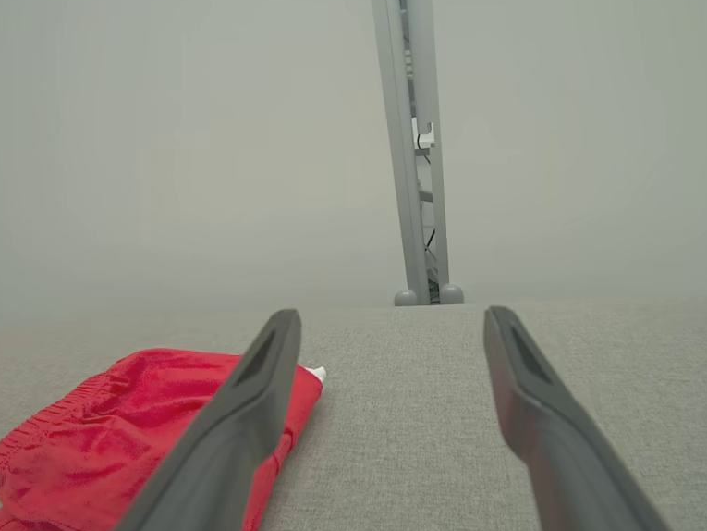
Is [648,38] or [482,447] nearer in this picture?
[482,447]

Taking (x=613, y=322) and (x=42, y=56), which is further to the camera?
(x=42, y=56)

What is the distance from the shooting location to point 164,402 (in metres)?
0.286

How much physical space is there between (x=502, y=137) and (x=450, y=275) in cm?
23.4

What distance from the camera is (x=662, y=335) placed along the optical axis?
0.353 m

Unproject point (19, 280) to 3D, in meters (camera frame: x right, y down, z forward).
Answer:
(-0.622, 0.029, 0.884)

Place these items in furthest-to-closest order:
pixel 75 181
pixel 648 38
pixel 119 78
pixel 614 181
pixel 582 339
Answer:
1. pixel 75 181
2. pixel 119 78
3. pixel 614 181
4. pixel 648 38
5. pixel 582 339

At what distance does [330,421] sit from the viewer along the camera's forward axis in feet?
1.015

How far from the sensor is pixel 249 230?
76.7cm

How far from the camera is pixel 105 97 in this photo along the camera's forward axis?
2.350 feet

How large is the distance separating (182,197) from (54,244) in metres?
0.274

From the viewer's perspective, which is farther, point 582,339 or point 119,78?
point 119,78

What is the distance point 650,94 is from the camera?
22.76 inches

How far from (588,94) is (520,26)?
0.128m

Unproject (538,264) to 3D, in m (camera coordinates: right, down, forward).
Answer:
(0.296, -0.002, 0.710)

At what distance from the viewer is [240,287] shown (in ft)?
2.668

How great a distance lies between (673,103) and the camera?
1.888ft

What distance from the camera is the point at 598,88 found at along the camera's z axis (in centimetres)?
58.9

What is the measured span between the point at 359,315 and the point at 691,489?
0.310 metres

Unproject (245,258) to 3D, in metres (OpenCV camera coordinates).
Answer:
(-0.183, -0.011, 0.790)

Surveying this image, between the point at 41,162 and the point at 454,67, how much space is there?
0.673 m

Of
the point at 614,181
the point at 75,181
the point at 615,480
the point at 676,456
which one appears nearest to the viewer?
the point at 615,480

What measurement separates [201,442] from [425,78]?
0.645m
